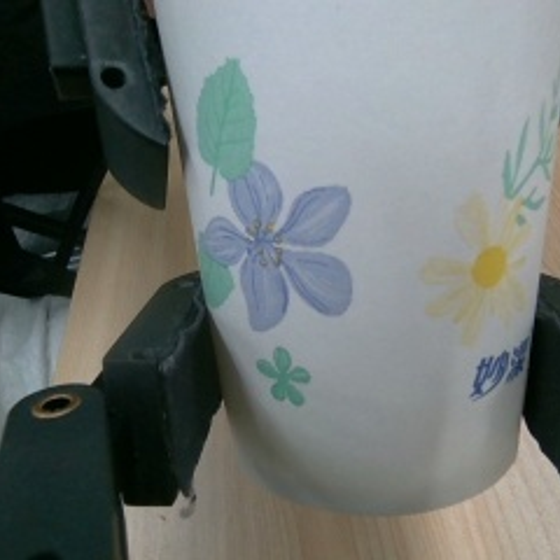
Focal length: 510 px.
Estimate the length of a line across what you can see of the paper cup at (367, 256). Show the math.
Actual span ≈ 4.9 cm
Edge pixels: (199, 256), (540, 256)
Span in pixels = 540 − 199 = 341 px
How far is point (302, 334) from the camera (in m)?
0.069
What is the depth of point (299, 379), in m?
0.072
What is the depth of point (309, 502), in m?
0.080
